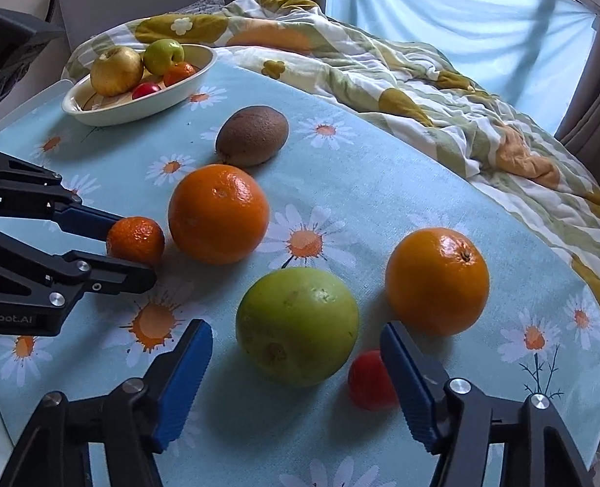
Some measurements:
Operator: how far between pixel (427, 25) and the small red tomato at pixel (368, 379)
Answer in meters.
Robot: 1.545 m
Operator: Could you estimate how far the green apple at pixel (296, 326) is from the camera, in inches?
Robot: 4.2 in
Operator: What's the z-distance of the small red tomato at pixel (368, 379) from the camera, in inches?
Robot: 4.8 in
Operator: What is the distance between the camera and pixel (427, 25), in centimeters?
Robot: 104.5 cm
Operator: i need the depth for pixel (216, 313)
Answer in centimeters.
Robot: 15.6 cm
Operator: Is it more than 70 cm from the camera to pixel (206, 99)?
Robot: no
